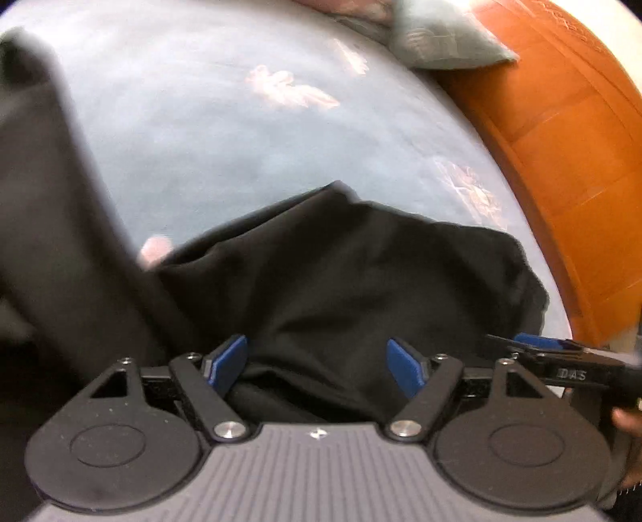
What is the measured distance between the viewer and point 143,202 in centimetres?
15.5

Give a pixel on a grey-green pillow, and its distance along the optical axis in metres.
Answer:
(441, 36), 0.589 metres

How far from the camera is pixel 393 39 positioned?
0.645 m

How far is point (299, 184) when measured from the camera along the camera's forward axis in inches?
8.85

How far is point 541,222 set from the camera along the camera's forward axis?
61.6cm

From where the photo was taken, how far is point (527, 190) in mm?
636

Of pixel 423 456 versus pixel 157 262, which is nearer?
pixel 423 456

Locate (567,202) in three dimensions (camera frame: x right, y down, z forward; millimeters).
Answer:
(657, -178, 560)

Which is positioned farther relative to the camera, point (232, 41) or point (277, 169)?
point (232, 41)

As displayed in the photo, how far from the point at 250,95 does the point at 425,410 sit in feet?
0.924

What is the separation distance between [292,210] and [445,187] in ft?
0.940

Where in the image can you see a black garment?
[344,281]

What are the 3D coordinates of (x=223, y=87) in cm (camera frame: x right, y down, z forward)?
(-8.6, -16.8, 22.9)

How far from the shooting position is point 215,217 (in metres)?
0.179

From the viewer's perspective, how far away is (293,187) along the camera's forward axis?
0.220m

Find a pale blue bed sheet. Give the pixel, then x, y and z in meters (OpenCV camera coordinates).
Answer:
(225, 152), at (-0.066, -0.085, 0.198)

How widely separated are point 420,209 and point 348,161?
0.328 ft

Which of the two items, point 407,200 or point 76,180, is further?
point 407,200

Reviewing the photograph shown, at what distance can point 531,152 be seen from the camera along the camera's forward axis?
2.034ft

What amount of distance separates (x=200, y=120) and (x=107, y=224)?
11.5cm
